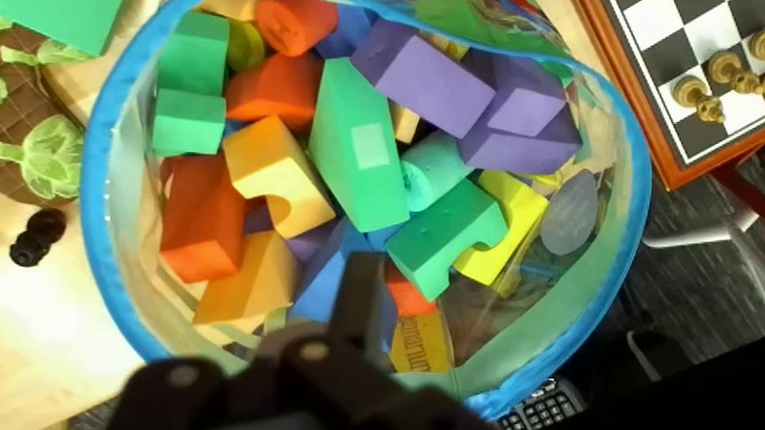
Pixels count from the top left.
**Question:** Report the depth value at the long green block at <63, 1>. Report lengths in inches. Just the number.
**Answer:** 20.2

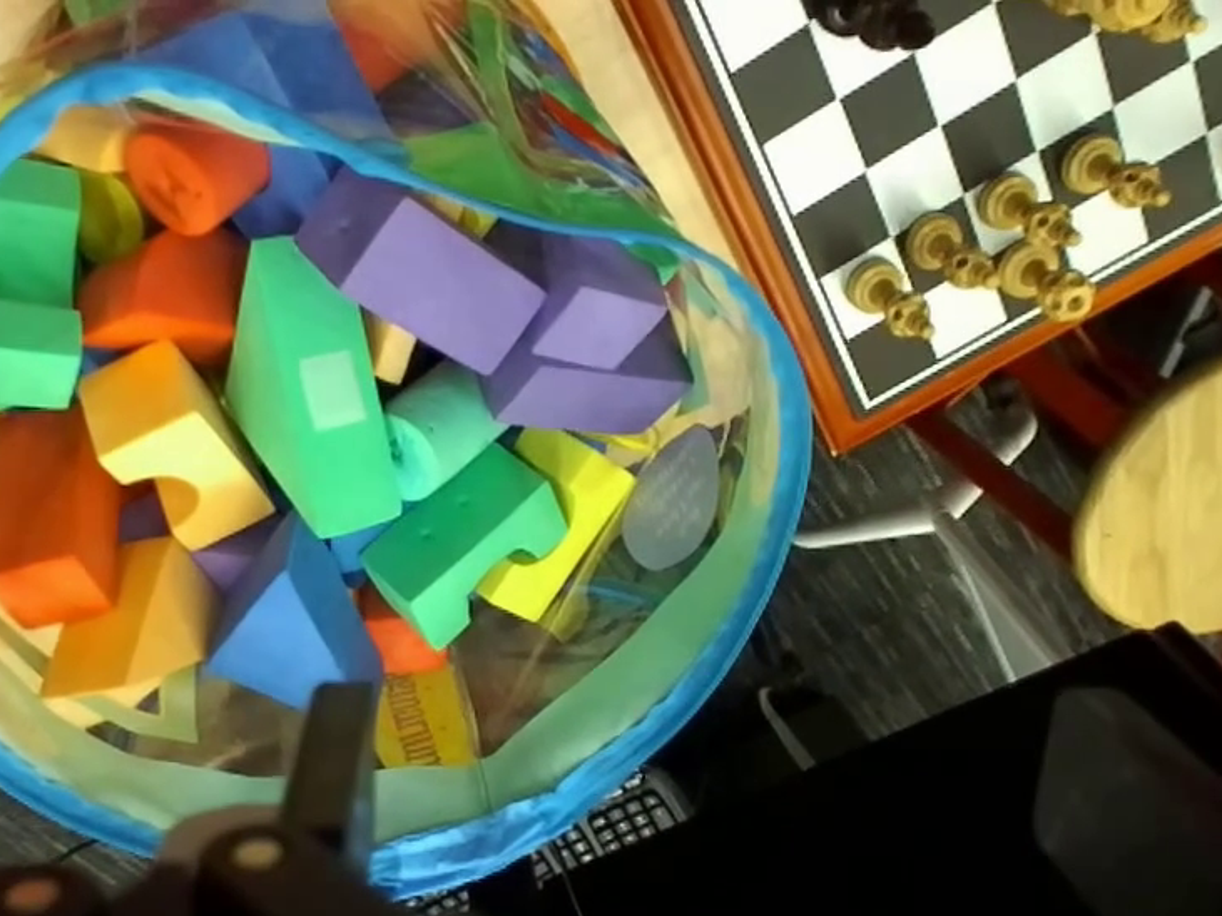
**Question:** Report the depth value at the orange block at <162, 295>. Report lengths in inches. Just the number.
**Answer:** 16.1

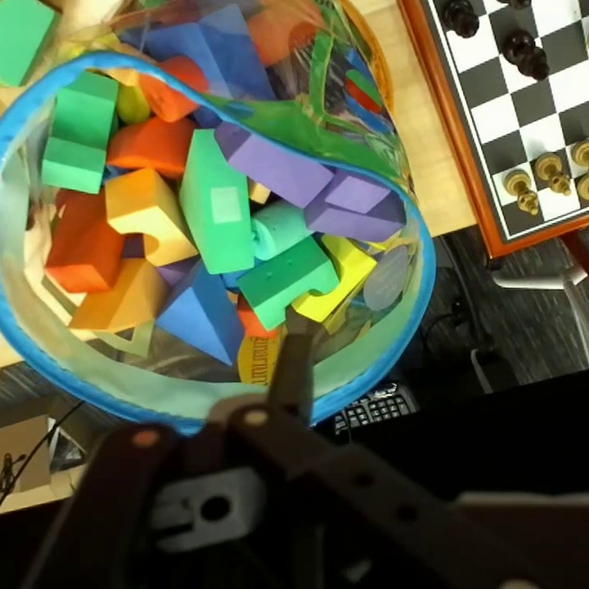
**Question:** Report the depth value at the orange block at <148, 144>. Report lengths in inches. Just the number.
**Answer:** 16.4

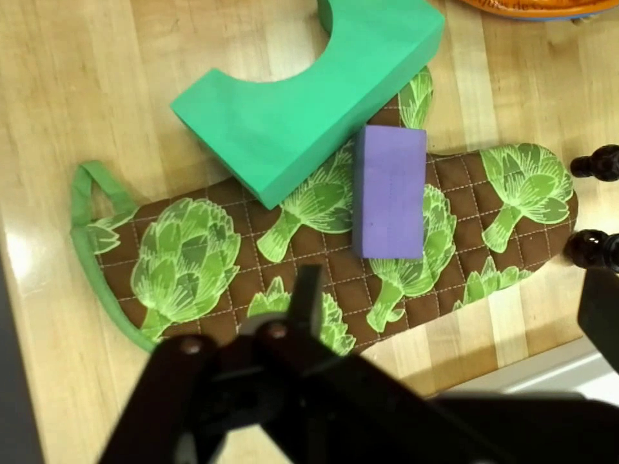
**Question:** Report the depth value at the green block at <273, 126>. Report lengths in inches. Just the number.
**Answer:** 10.5

